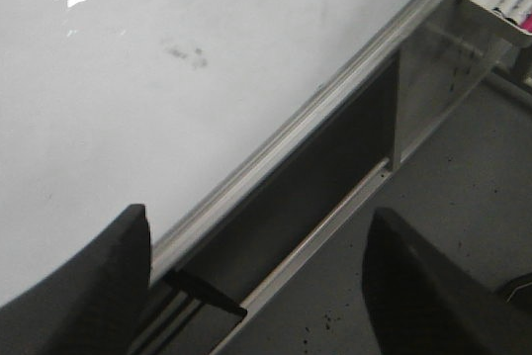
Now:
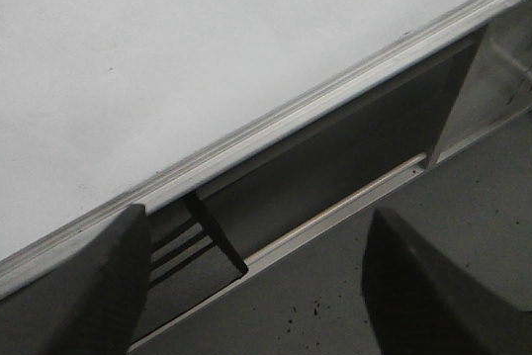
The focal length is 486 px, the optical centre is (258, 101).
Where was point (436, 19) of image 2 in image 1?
[341, 66]
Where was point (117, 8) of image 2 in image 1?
[41, 143]
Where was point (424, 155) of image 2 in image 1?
[387, 159]
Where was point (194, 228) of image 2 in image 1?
[178, 298]
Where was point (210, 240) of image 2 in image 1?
[198, 302]
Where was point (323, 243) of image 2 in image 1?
[321, 257]
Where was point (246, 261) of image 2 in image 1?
[243, 304]
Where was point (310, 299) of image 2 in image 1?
[321, 315]
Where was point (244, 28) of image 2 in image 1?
[166, 124]
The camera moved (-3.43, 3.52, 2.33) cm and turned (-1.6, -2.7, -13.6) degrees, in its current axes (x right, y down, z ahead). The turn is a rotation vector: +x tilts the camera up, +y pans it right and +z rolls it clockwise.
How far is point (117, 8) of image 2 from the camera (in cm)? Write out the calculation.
Match in image 1: (41, 143)
Lens distortion: small
Without the rotation = (41, 143) rotated by (1.6, 2.7, 13.6) degrees = (66, 80)
Parallax in y = 80 - 8 = 72 px
Pixels from centre = 80 - 101 = -21 px
Depth = (focal length · move down - pixels from centre · move ahead) / parallax = (486 · 3.52 - (-21) · 2.33) / 72 = (1710.72 - (-48.93)) / 72 = 1759.65 / 72 = 24.4 cm
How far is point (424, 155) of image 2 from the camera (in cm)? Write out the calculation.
Match in image 1: (387, 159)
Lens distortion: small
Without the rotation = (387, 159) rotated by (1.6, 2.7, 13.6) degrees = (395, 178)
Parallax in x = 395 - 424 = -29 px
Pixels from centre = 395 - 258 = 137 px
Depth = (focal length · move right - pixels from centre · move ahead) / parallax = (486 · (-3.43) - 137 · 2.33) / (-29) = (-1666.98 - 319.21) / (-29) = -1986.19 / (-29) = 68.5 cm
